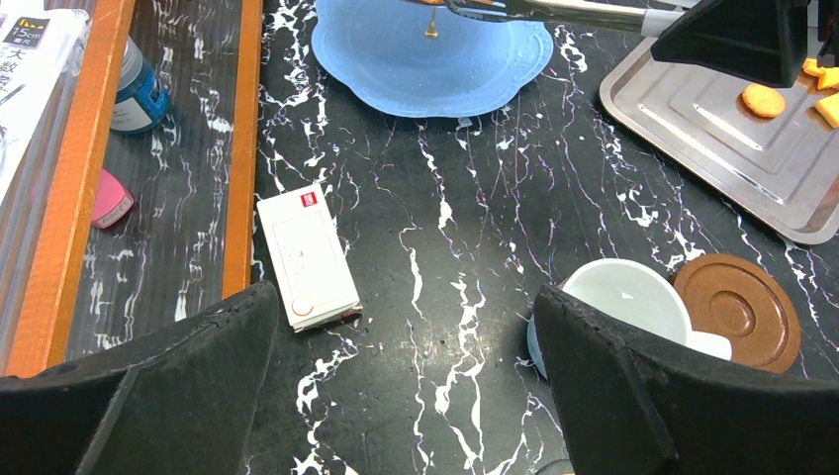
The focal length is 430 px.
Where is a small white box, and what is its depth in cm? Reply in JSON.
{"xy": [319, 292], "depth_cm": 32.8}
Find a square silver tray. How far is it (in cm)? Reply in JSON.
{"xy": [767, 160], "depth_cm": 43.4}
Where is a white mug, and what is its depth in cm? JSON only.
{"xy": [615, 284], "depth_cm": 29.2}
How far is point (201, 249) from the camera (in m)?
0.372
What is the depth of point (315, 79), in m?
0.451
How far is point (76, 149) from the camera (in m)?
0.226
